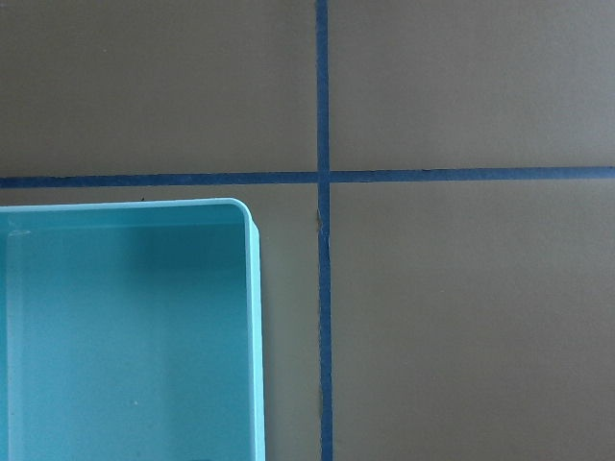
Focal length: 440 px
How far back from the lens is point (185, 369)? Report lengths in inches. Point (185, 369) sits about 15.2 in away.
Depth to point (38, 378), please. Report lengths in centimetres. About 38.9 cm from the camera.
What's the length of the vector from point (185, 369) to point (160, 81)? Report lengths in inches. Looks like 10.1 in.
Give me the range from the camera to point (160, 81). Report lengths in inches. Depth: 15.7 in.
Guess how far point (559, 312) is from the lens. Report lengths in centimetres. It's 38.3 cm away.
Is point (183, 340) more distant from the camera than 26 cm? Yes
